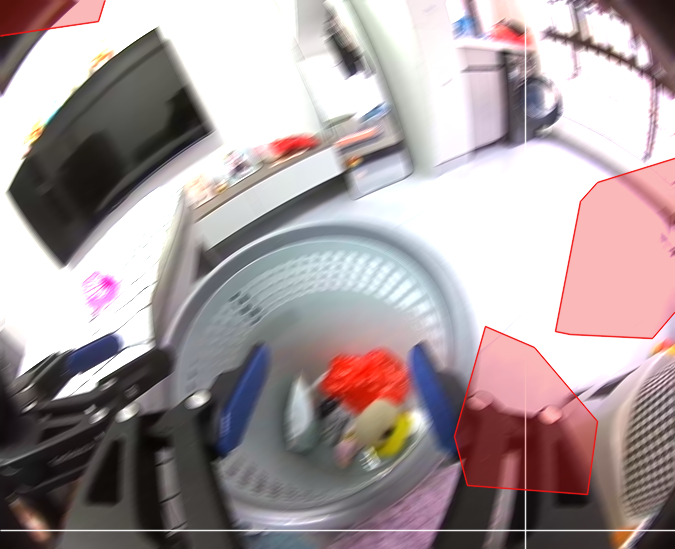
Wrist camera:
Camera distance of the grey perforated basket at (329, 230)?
~25.0 cm

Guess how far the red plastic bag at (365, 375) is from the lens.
~33.3 cm

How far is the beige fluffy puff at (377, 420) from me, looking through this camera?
~29.3 cm

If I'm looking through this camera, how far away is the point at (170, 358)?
~12.4 cm

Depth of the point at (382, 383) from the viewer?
~32.8 cm

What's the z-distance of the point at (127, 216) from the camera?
~55.5 cm

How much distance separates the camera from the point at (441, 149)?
~133.0 cm

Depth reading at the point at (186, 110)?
~94.8 cm

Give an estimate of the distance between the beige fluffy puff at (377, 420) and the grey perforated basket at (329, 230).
~23.3 cm

